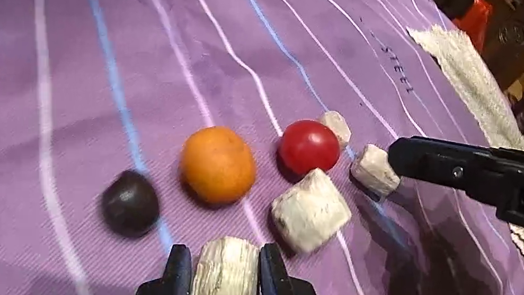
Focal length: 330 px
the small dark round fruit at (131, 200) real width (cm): 2.5
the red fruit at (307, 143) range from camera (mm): 158
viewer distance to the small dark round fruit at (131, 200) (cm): 12.9
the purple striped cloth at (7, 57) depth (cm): 16.1
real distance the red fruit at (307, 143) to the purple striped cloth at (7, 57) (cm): 18.6
